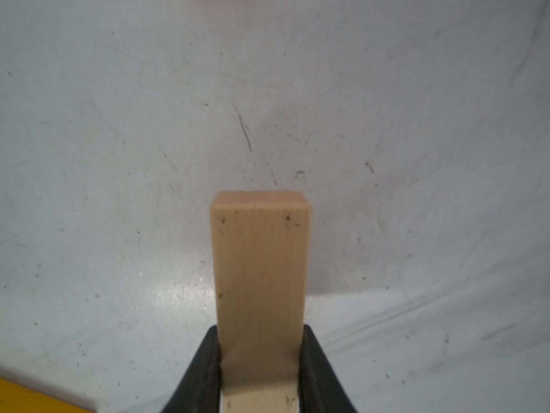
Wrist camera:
I want to know how far the spot at pixel column 201, row 181 is from the camera.
Options: 4.7 cm | 6.8 cm | 9.8 cm
=> 9.8 cm
I want to know how far the spot at pixel column 113, row 189 is from the camera.
Options: 9.7 cm | 19.2 cm | 38.0 cm | 4.9 cm
=> 9.7 cm
I want to know how far the spot at pixel column 93, row 209 is from the camera.
Options: 9.9 cm | 19.6 cm | 38.7 cm
=> 9.9 cm
I want to know how far the spot at pixel column 366, row 68 is from the camera.
Options: 2.8 cm | 1.6 cm | 8.9 cm | 5.0 cm
=> 8.9 cm
I want to know how far the spot at pixel column 435, row 297 is from the camera.
Options: 11.3 cm | 6.0 cm
=> 11.3 cm
I want to know how far the spot at pixel column 243, row 130 is from the camera.
Options: 14.5 cm | 6.0 cm | 3.8 cm | 9.3 cm
=> 9.3 cm
